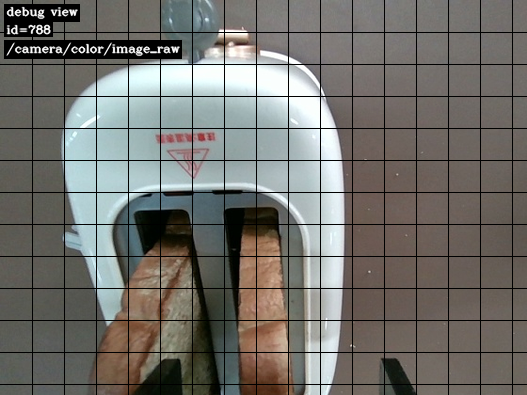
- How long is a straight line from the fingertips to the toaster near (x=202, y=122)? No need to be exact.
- Approximately 111 millimeters.
